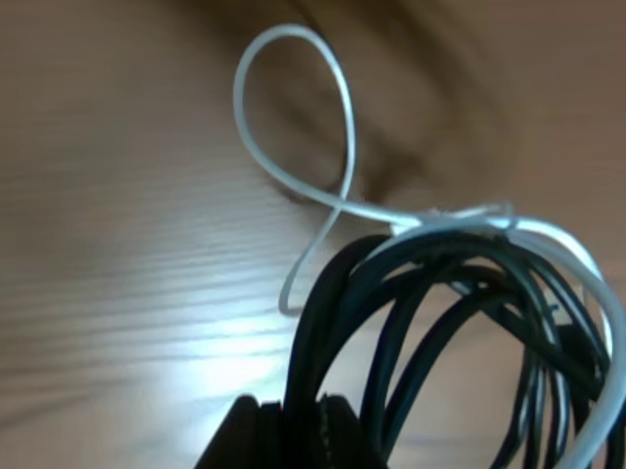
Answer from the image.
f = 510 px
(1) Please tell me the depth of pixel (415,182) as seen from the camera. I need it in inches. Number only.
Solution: 8.7
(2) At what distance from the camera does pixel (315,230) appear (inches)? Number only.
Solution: 8.7
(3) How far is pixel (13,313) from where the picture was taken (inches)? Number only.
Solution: 8.4
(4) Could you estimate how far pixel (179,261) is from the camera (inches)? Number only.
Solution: 8.5
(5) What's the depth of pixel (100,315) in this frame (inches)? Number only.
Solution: 8.6
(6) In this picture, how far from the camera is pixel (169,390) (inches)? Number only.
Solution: 9.2
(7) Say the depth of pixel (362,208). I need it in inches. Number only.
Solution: 8.7
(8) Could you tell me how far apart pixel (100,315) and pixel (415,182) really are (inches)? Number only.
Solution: 5.8
